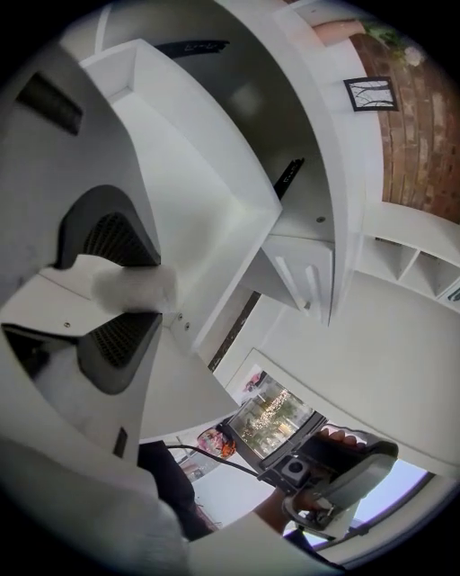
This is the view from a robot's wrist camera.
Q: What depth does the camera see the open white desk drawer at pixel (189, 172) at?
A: Roughly 16.2 cm.
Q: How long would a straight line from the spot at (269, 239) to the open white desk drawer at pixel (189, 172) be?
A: Roughly 16.9 cm.
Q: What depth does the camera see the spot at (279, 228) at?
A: Roughly 20.5 cm.
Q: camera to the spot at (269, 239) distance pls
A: Roughly 22.3 cm.
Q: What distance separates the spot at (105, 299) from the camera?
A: Roughly 9.3 cm.
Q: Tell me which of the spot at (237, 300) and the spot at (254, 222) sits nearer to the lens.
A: The spot at (254, 222).
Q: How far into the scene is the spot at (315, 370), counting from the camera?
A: Roughly 68.3 cm.
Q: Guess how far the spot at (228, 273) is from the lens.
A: Roughly 19.6 cm.
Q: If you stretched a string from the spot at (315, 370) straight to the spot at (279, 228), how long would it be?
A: Roughly 88.8 cm.
